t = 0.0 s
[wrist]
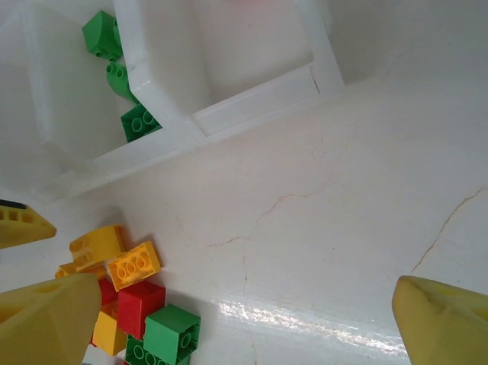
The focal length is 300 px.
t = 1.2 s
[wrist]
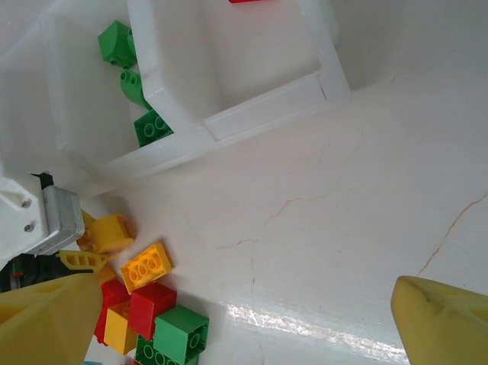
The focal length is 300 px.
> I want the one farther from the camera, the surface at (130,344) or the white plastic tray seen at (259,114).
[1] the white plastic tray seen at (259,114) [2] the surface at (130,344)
2
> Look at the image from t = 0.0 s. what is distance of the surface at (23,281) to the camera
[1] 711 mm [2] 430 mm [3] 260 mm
2
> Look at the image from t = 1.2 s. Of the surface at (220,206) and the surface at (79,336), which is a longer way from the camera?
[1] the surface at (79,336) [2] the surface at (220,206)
2
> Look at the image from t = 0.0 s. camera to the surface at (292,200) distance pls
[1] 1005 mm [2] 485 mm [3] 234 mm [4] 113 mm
3
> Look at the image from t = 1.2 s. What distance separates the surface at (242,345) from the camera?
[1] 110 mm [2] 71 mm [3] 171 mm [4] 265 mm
4
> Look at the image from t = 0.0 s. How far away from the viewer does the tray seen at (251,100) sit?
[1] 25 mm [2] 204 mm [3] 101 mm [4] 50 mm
2
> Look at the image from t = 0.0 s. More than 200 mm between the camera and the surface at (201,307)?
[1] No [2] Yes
2
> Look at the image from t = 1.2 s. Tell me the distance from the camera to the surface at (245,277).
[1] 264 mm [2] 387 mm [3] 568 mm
1
